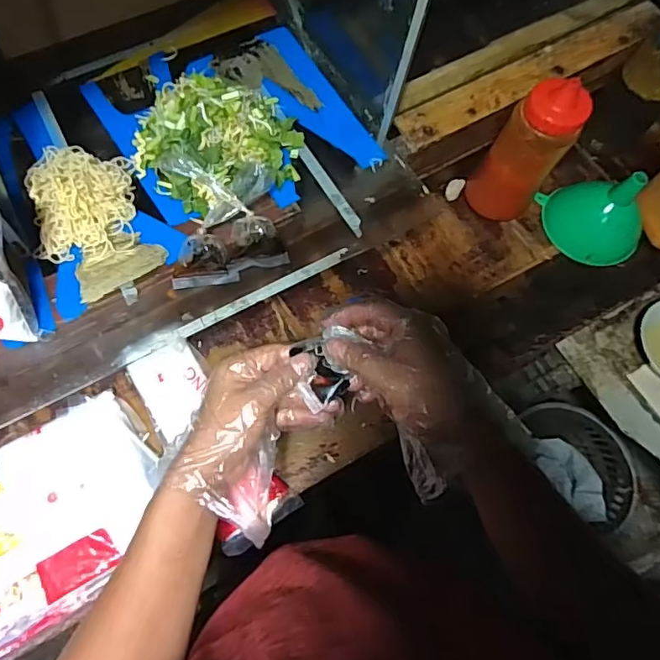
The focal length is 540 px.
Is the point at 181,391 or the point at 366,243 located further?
the point at 366,243

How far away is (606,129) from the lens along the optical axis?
28.80 inches

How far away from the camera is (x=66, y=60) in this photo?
602mm

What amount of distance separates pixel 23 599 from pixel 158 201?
397 millimetres

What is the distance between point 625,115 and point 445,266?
31.6 cm

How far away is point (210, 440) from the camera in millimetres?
411

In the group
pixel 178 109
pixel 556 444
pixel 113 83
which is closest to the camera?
pixel 178 109

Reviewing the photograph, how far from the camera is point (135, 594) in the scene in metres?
0.38

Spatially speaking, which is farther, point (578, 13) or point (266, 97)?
point (578, 13)

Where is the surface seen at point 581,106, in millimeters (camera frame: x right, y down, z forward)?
(236, -218, 540)

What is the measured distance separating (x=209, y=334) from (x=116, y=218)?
0.18m

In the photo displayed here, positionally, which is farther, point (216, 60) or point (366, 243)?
point (366, 243)

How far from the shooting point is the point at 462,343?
2.112 ft

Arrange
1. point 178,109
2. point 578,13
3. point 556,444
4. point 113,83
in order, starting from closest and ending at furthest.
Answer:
1. point 178,109
2. point 113,83
3. point 578,13
4. point 556,444

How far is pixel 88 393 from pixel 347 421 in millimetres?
277

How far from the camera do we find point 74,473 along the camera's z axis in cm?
52.4

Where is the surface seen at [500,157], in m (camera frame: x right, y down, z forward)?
(0.185, -0.196, 0.621)

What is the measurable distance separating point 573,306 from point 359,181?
28.9 centimetres

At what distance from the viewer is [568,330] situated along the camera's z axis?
2.200 ft

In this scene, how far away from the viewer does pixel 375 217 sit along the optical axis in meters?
0.66

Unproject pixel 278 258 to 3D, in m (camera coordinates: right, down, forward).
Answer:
(-0.050, -0.068, 0.493)

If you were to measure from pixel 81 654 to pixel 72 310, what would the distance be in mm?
260

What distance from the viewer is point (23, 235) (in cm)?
47.4
